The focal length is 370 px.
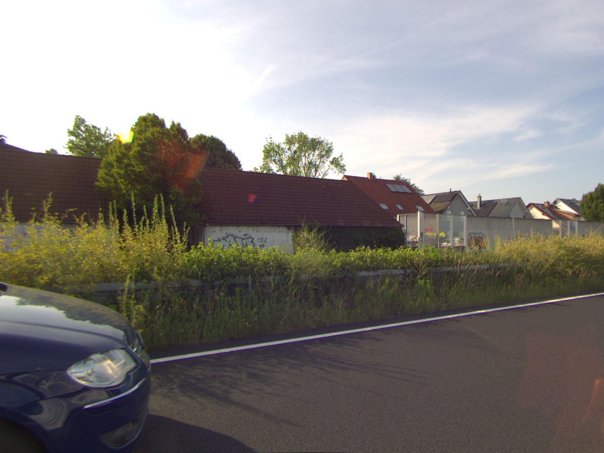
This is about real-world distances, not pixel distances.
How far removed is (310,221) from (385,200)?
2025 cm

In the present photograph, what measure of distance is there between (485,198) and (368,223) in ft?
140

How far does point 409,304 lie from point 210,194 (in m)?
20.8

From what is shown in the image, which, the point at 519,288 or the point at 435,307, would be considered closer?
the point at 435,307

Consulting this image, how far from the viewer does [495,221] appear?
3927 cm

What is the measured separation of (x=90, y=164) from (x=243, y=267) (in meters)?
21.4

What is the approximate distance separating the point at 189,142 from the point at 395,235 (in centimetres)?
1786

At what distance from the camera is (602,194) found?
53786 millimetres

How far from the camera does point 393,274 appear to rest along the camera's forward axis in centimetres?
789

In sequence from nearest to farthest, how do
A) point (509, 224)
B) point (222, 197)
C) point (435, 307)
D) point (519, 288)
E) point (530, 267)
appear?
point (435, 307) < point (519, 288) < point (530, 267) < point (222, 197) < point (509, 224)

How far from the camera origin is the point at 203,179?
86.2 feet

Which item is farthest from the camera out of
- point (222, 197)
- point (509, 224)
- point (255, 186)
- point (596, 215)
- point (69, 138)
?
point (596, 215)

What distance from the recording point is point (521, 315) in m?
6.59

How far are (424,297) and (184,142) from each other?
19.1 m

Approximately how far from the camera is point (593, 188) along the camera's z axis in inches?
2149

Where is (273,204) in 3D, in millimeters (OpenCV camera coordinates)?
(-2076, -1583, 27471)

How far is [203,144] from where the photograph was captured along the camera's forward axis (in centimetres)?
5522

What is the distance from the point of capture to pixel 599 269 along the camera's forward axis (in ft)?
37.3

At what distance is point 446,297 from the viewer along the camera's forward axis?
772 centimetres

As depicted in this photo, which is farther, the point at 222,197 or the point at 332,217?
the point at 332,217

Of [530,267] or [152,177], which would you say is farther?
[152,177]

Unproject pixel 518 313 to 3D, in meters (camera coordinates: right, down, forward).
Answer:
(3.98, 1.54, 6.73)

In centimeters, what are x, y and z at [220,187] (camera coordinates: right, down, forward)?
(-575, -269, 2650)
